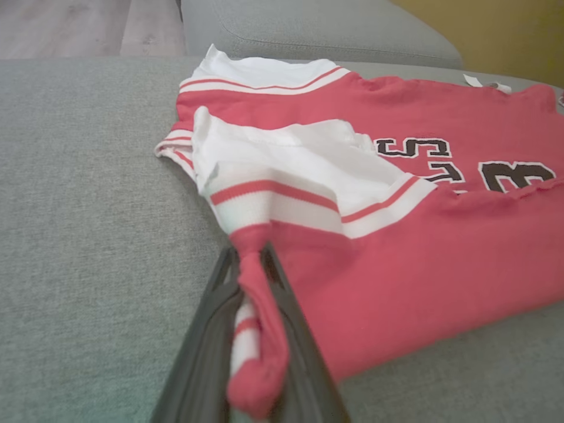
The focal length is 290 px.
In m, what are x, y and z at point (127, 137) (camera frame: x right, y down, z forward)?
(-0.102, -0.049, 0.180)

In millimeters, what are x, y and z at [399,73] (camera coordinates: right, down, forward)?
(145, -172, 380)

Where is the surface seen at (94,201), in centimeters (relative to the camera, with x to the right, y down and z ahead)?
(-9.9, -0.6, 14.1)

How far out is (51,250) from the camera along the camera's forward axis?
119mm

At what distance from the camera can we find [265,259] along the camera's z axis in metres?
0.090

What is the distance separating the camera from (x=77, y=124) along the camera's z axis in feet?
0.596

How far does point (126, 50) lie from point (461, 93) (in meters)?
1.271

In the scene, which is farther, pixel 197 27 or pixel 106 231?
pixel 197 27

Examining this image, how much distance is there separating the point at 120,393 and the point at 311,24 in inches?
24.46

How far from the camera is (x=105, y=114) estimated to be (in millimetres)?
195

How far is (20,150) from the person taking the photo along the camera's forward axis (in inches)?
6.14

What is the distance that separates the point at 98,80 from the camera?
23.3cm

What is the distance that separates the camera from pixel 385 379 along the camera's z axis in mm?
120

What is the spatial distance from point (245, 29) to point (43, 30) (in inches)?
49.15

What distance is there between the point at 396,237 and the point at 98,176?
0.167m

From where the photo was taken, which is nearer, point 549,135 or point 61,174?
point 61,174

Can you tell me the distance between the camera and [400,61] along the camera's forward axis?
1.959 feet

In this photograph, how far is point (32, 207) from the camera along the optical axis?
131mm

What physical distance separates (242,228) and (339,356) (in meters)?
0.064

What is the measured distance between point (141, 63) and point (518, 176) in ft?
1.114

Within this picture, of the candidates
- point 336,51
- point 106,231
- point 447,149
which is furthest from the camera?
point 336,51

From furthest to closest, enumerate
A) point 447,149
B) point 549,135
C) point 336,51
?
point 336,51 → point 549,135 → point 447,149
